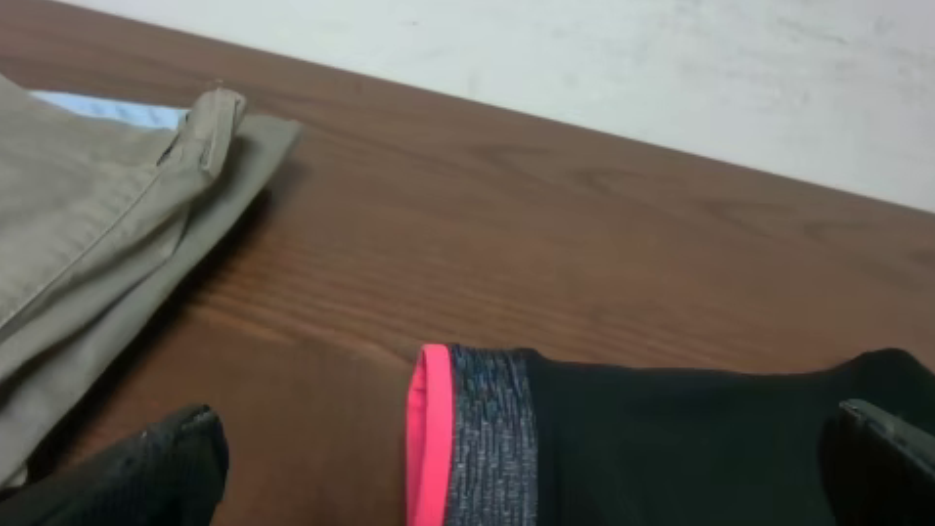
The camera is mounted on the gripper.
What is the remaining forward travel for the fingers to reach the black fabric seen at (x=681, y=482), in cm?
The black fabric seen at (x=681, y=482) is 13.7cm ahead.
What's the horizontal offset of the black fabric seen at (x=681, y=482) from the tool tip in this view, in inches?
2.8in right, more or less.
